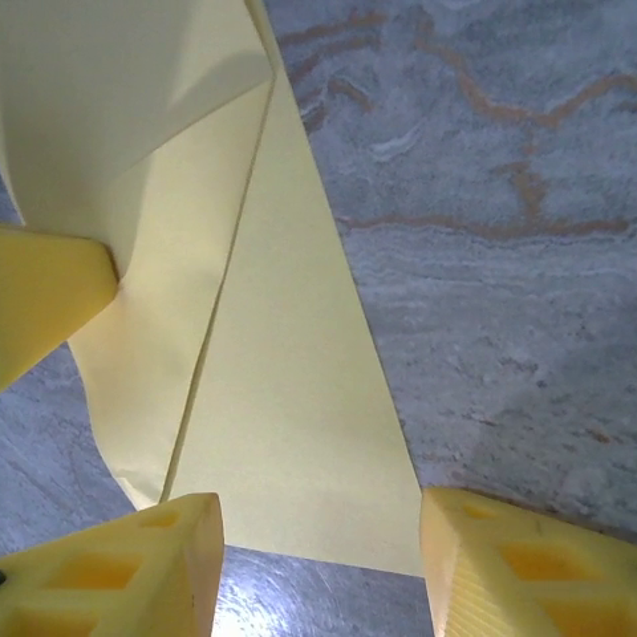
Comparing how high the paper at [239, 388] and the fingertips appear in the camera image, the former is higher.
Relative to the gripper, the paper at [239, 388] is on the left.
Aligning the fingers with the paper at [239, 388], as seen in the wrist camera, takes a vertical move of 8 millimetres up.
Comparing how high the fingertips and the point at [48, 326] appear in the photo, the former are lower.
